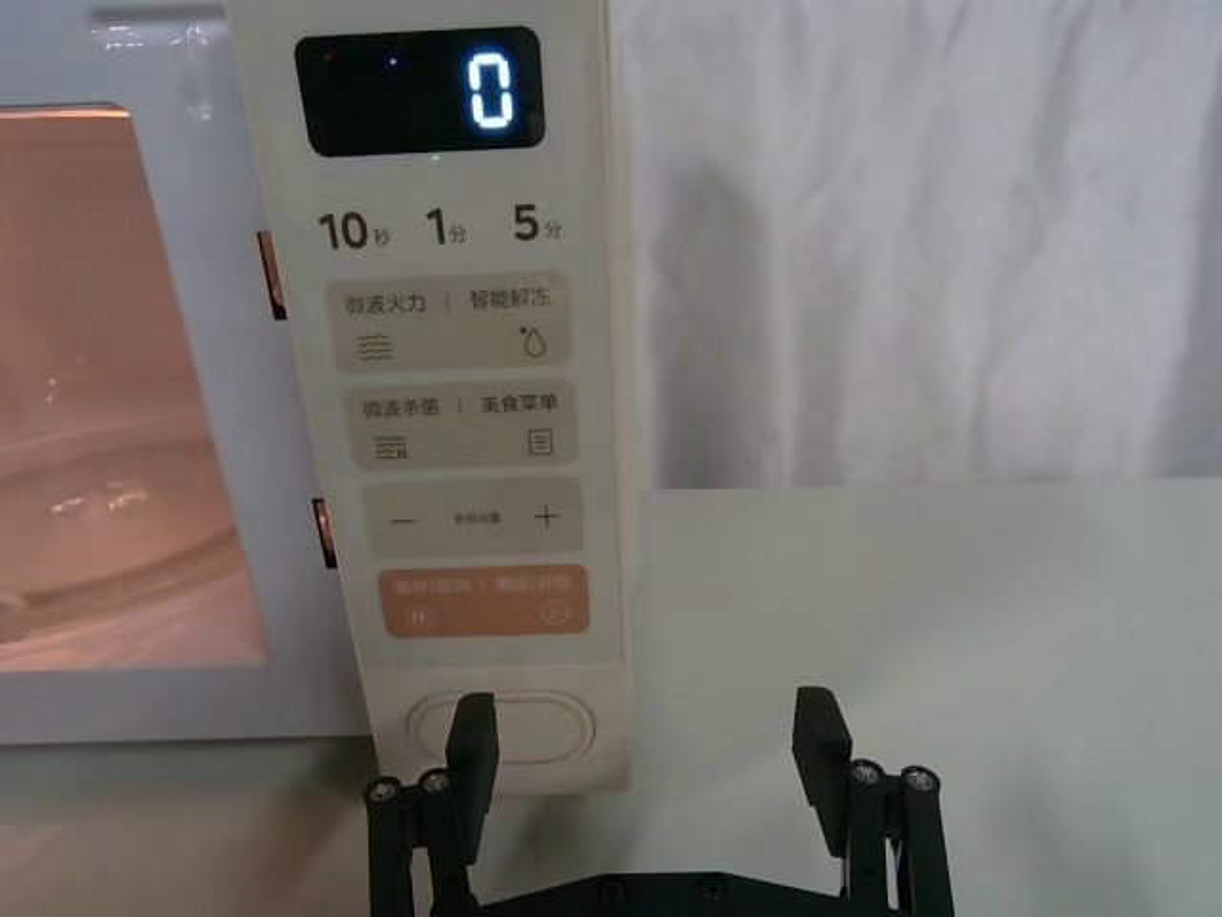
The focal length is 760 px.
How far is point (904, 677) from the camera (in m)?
0.313
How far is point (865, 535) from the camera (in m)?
0.424
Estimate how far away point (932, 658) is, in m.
0.324
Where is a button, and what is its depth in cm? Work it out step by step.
Position in the image: (499, 516)
Endpoints: (368, 521), (581, 514)
Size in pixels = √((581 − 368)² + (521 − 514)²) = 213 px
Actual size ≈ 5.8 cm
Distance = focal length × actual size / size in pixels = 760 × 5.8 / 213 = 20.7 cm
